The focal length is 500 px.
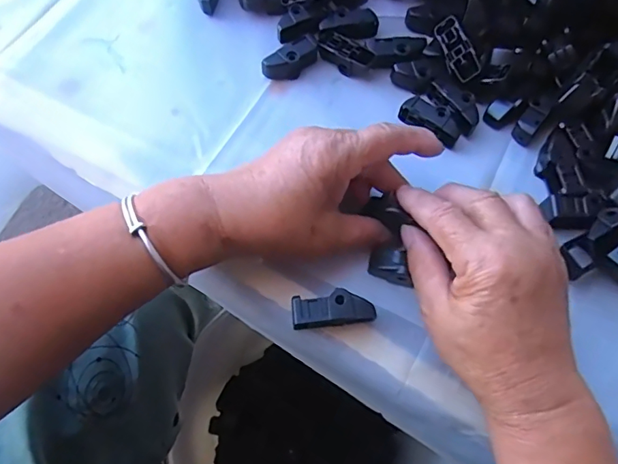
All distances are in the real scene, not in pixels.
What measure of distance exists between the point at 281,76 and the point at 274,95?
0.052 ft

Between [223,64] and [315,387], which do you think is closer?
[223,64]

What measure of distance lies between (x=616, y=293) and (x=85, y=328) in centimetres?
32.7

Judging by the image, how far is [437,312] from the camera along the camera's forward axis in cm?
27.0

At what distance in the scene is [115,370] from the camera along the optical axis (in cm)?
35.5

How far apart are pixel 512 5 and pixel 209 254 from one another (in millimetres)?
290

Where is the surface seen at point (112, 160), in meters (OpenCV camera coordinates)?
(-0.137, -0.050, 0.346)

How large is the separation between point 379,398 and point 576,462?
11.0cm

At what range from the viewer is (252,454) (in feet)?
2.09

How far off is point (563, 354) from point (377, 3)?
0.30 m

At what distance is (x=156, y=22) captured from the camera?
398 mm

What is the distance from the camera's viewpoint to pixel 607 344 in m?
0.31

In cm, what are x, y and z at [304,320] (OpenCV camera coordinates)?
(-0.3, 5.2, 29.0)

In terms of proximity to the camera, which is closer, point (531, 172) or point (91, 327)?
point (91, 327)

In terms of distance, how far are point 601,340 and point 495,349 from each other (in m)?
0.12

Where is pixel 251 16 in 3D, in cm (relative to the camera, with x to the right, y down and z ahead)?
(-4.7, -17.5, 40.5)

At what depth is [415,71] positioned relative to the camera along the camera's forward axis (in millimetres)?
365

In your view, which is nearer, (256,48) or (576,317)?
(576,317)

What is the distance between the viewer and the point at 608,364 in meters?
0.31

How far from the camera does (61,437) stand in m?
0.34

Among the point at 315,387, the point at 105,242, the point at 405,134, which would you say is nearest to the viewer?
the point at 105,242

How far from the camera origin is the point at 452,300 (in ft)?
0.86

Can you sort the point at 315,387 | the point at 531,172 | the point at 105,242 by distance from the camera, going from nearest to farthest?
1. the point at 105,242
2. the point at 531,172
3. the point at 315,387
